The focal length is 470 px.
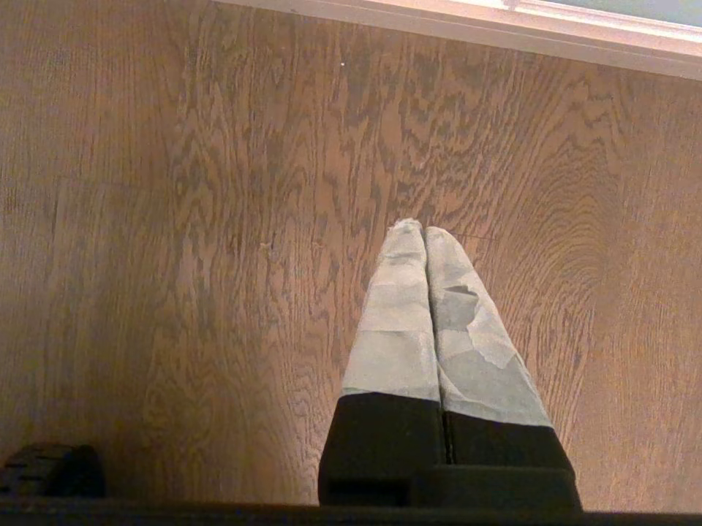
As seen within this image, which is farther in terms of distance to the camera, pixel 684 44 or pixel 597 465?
pixel 597 465

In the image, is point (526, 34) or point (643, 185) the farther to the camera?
point (643, 185)

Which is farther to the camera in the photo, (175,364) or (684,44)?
(175,364)

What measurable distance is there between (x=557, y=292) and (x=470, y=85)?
26.0 centimetres

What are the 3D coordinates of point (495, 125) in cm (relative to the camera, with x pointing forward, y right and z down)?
(52.8, 16.4, -15.7)

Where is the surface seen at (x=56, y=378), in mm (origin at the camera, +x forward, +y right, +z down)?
(566, -345, 136)

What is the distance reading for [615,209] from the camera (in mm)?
533

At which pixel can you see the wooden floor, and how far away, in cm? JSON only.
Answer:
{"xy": [125, 256], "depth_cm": 55.3}

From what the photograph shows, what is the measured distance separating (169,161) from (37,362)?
283 mm

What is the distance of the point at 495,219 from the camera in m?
0.537

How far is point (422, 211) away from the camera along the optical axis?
0.537 metres

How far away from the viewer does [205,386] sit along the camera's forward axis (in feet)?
1.844

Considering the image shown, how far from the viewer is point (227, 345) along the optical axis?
55.7 cm

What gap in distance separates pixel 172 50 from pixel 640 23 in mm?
486

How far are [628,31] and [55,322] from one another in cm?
69.1

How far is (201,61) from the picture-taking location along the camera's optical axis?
0.533 meters

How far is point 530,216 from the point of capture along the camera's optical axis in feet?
1.758

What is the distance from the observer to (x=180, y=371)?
561mm
